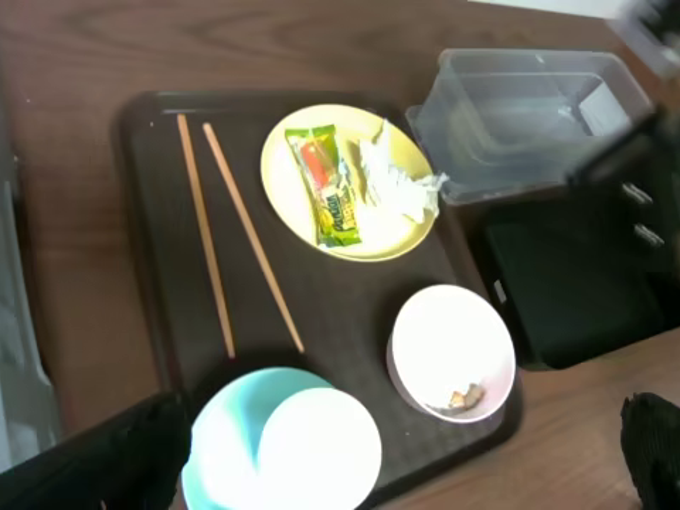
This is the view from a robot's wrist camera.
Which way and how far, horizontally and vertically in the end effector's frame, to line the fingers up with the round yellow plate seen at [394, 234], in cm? left by 1 cm; down by 12 cm
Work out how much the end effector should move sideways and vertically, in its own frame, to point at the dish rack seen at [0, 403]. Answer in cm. left by 20 cm; down by 9 cm
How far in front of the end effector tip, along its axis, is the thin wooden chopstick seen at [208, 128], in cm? 38 cm
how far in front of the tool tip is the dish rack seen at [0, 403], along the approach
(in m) 0.10 m
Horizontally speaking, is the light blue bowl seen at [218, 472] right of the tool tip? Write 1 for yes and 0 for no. 0
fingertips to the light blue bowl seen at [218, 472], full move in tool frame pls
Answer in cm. left by 13 cm; down by 21 cm; forward by 15 cm
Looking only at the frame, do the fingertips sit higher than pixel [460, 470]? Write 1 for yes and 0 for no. 1
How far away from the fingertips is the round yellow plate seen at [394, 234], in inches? 15 in
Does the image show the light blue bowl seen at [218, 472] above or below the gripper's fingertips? below
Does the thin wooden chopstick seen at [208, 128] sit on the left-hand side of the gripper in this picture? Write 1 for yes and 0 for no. 1
